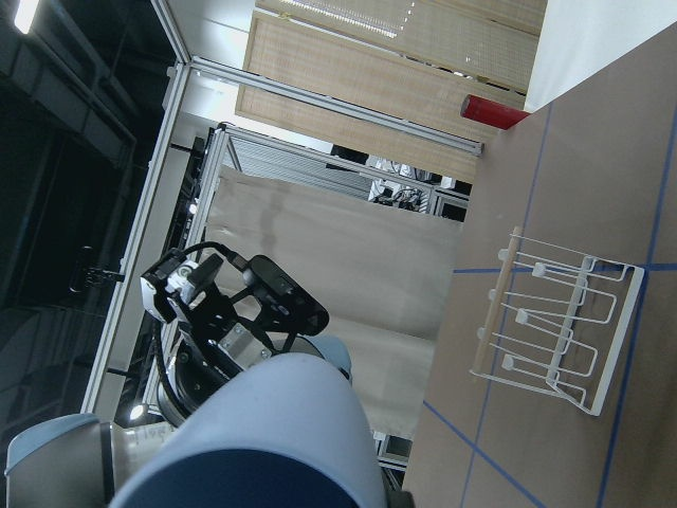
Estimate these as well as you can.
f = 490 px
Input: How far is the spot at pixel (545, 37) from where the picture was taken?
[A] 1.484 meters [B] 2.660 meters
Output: A
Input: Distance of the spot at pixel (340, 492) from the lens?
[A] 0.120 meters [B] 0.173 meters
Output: B
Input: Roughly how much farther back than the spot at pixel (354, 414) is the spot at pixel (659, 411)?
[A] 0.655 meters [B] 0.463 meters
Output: B
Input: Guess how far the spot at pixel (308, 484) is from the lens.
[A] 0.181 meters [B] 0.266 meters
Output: A
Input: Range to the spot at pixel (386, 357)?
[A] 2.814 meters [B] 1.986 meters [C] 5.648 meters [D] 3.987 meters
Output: B
